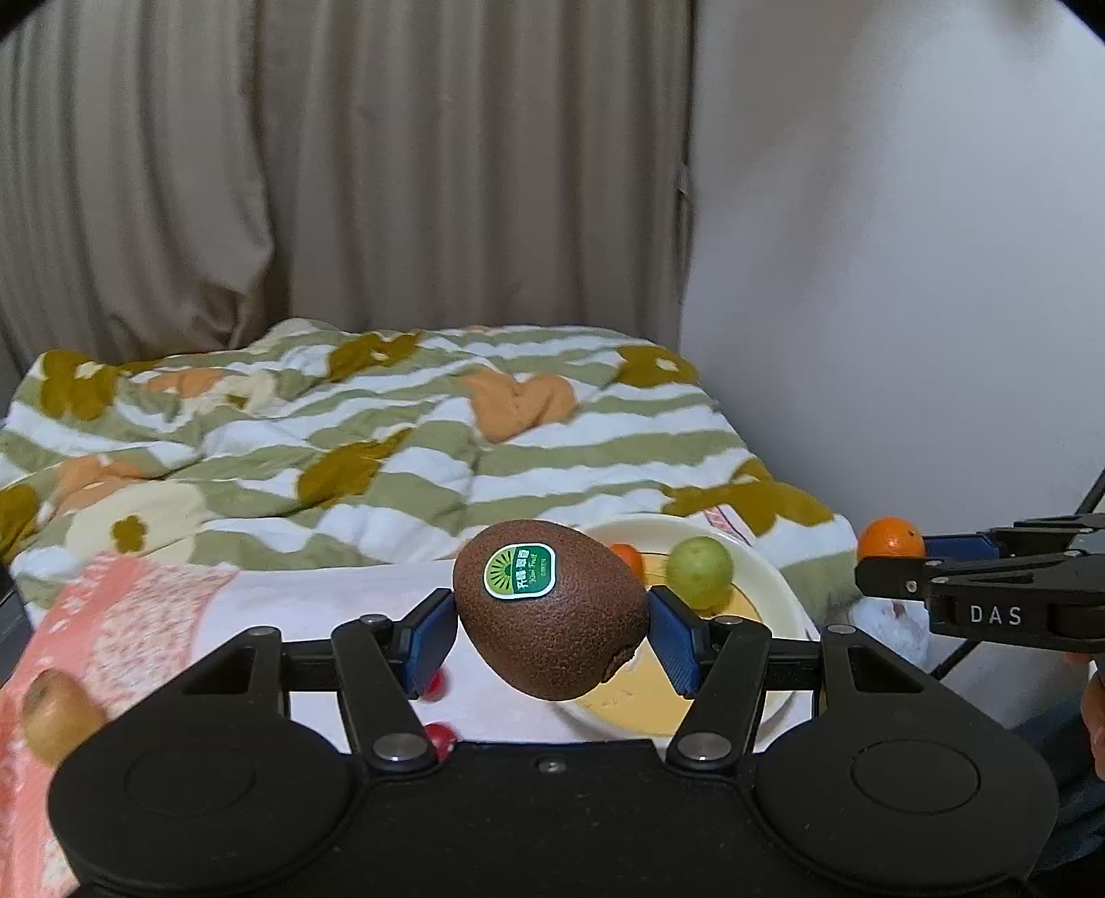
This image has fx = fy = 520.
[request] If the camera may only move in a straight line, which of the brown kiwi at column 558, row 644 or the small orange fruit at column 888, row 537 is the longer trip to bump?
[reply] the small orange fruit
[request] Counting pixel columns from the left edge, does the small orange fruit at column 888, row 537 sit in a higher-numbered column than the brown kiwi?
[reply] yes
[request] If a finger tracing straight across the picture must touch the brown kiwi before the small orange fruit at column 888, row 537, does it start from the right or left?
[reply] left
